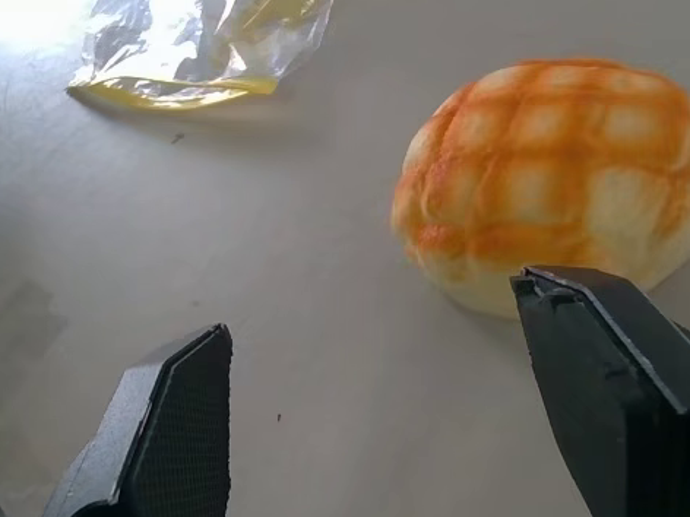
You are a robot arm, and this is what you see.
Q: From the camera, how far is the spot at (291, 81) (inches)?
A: 11.2
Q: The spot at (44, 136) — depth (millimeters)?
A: 334
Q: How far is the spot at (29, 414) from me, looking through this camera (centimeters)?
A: 21.2
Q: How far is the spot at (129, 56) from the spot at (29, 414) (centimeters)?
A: 23.4
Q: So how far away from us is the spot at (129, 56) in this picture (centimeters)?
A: 35.4
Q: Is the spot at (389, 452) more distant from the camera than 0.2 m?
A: No.
